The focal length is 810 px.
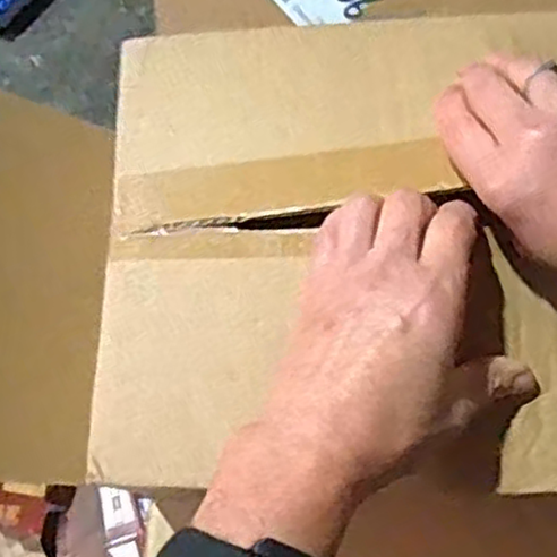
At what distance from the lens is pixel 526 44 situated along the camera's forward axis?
16.60 inches

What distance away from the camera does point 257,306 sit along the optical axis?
1.252 feet

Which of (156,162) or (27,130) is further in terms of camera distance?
(27,130)

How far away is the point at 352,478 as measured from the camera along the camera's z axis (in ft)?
0.933

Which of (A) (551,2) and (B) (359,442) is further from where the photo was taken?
(A) (551,2)

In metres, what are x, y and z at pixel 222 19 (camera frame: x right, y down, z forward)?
(-0.037, -0.170, 0.530)

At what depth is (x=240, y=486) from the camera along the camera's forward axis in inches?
11.04

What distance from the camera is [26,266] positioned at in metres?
0.467

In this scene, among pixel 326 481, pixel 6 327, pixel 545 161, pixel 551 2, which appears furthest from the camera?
pixel 551 2

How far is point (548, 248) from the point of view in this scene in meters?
0.332

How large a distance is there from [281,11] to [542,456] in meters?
0.326

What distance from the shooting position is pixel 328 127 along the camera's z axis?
40.8cm

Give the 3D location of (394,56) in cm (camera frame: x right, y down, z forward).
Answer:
(6.1, -11.6, 42.2)

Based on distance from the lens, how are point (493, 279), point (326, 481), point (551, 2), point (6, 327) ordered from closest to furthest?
1. point (326, 481)
2. point (493, 279)
3. point (6, 327)
4. point (551, 2)

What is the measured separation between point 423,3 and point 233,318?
0.887 feet

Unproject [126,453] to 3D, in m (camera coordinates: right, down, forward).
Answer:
(-0.070, 0.080, 0.375)

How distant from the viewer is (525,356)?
370 mm

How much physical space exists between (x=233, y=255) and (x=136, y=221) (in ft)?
0.178

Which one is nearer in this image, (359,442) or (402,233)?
(359,442)

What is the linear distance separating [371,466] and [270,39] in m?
0.248

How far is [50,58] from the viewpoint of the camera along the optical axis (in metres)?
1.005

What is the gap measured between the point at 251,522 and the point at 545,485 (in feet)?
0.506

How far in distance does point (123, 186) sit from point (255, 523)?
20.5cm
